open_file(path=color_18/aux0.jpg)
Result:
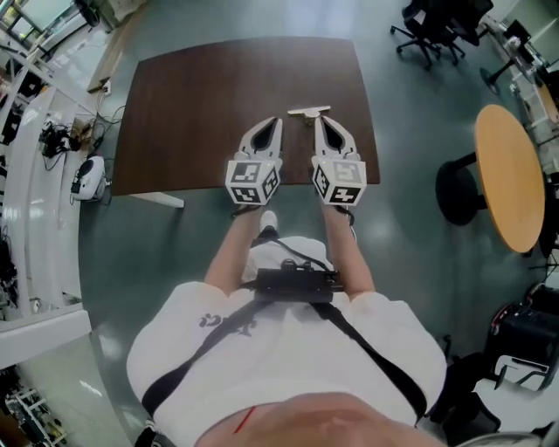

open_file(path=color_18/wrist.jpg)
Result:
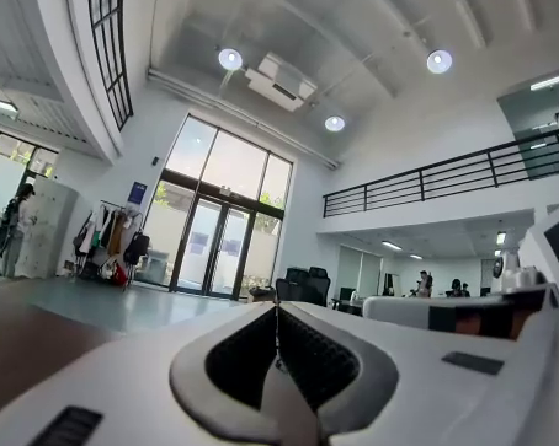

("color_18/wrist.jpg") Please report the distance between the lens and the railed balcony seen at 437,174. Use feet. 10.0 ft
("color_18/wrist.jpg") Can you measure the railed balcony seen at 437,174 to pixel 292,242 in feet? 12.7 ft
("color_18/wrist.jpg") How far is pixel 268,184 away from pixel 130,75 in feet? 13.9 ft
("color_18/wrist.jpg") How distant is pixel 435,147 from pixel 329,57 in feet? 10.6 ft
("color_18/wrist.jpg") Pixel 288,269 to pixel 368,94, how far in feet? 17.2 ft
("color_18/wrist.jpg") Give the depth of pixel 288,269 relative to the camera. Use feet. 6.8 ft
